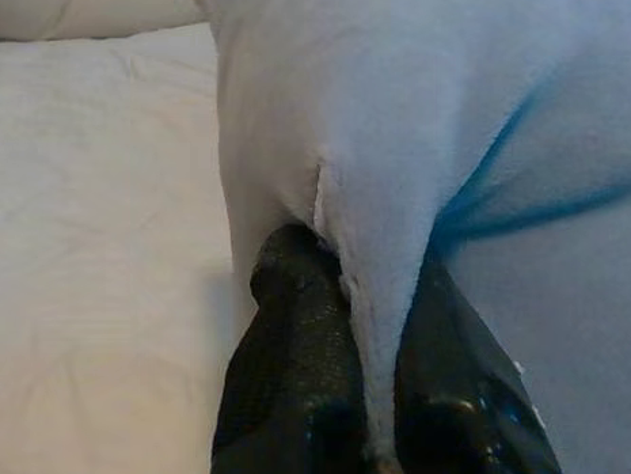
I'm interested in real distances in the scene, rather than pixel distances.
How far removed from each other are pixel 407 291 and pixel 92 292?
17.02 inches

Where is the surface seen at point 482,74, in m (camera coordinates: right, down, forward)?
(0.027, -0.027, 0.090)

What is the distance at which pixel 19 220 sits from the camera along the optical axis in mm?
532

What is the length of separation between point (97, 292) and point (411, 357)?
17.14 inches

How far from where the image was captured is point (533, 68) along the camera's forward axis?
0.10 meters

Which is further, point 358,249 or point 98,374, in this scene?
point 98,374

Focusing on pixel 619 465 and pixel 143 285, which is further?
pixel 143 285

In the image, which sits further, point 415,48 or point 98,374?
point 98,374

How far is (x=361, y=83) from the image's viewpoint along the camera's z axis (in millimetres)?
81

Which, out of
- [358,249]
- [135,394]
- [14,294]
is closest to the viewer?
[358,249]

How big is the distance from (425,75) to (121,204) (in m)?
0.52

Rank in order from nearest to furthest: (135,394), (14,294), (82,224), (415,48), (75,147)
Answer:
1. (415,48)
2. (135,394)
3. (14,294)
4. (82,224)
5. (75,147)

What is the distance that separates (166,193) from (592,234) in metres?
0.53

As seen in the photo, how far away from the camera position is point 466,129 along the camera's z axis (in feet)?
0.28

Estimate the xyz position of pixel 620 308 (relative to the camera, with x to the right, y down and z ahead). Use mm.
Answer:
(50, 12, 92)

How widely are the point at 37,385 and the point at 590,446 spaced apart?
0.38 meters

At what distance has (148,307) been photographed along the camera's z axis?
17.34 inches

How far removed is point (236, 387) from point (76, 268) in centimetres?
45.9

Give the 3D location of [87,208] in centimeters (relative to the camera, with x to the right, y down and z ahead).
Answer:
(-23.0, -2.8, 55.4)

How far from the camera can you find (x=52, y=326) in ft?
1.37

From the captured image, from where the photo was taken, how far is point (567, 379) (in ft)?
0.29

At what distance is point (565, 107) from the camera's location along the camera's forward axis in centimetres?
9.7

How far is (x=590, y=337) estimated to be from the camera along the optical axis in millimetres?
91
